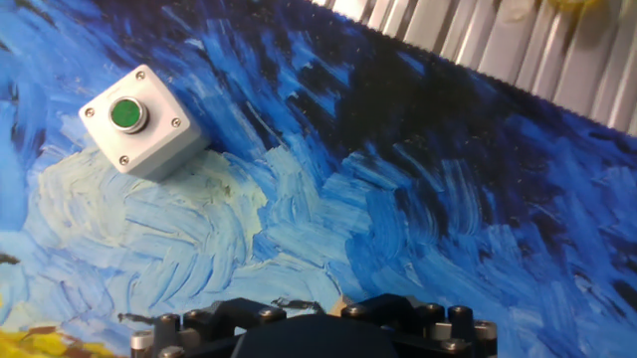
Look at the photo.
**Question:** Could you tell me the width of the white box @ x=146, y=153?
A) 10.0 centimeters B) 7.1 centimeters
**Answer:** B

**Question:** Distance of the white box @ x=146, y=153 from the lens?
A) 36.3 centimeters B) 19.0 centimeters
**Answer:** A

